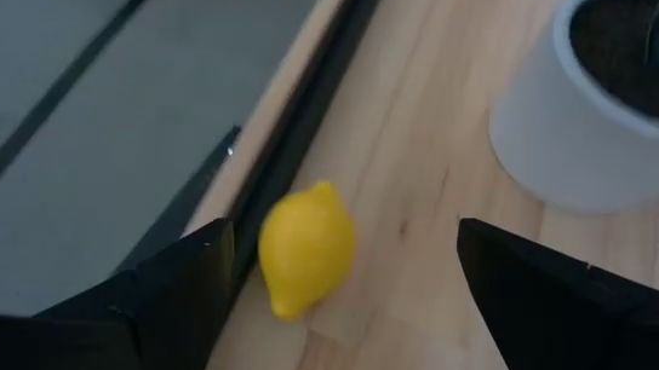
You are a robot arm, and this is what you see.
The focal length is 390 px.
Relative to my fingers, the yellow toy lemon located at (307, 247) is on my left.
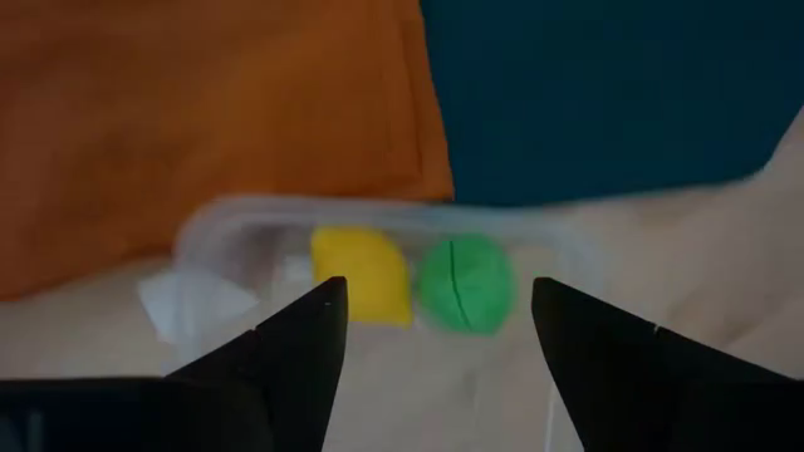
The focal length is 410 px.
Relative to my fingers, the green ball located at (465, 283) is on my right.
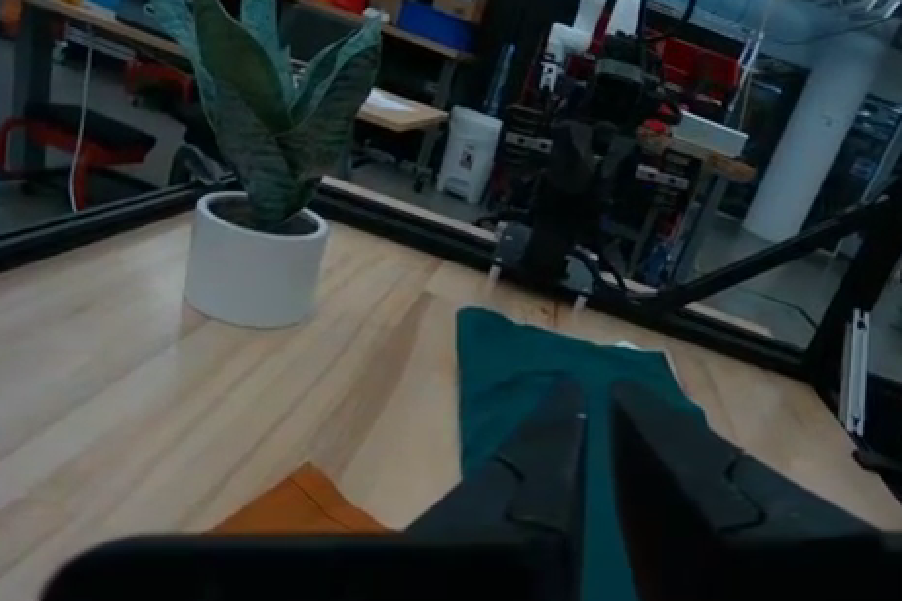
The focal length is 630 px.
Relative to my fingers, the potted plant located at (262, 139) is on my left.
